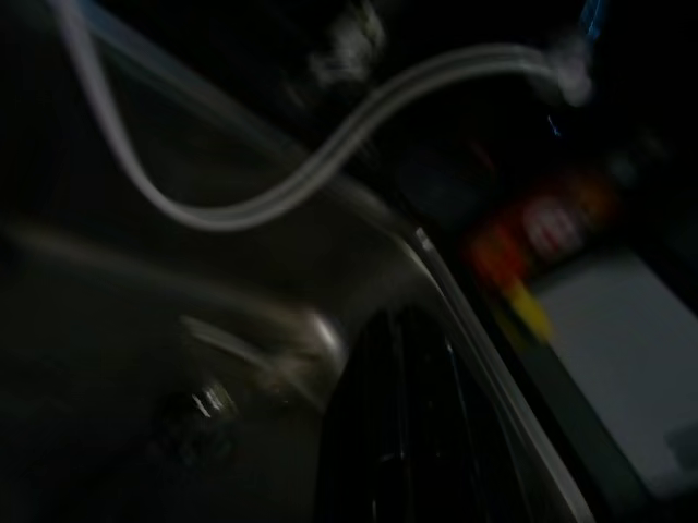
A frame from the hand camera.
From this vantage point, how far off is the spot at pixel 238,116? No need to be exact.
Depth: 39 centimetres.
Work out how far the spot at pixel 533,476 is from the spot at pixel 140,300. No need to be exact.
About 44 centimetres apart.
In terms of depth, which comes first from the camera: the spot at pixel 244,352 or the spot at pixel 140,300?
The nearer one is the spot at pixel 140,300.
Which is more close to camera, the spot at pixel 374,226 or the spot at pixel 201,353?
Should be the spot at pixel 201,353.
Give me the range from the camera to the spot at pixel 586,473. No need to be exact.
Looks like 47 centimetres.
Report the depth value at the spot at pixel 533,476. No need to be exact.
Maybe 45 centimetres.
